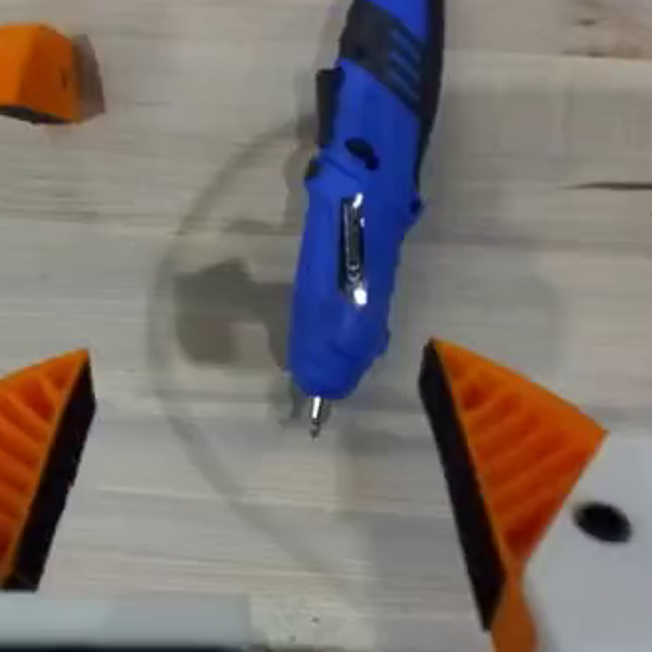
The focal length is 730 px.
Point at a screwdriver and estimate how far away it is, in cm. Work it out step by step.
Pixel: (359, 185)
Edge pixels: (305, 202), (419, 215)
Size in pixels = sqrt((419 - 305)^2 + (215 - 202)^2) = 115 px
Physical size: about 5.3 cm
Distance from the camera = focal length * physical size / size in pixels = 730 * 5.3 / 115 = 33.6 cm
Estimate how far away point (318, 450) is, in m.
0.387
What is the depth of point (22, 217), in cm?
37.1
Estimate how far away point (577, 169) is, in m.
0.350
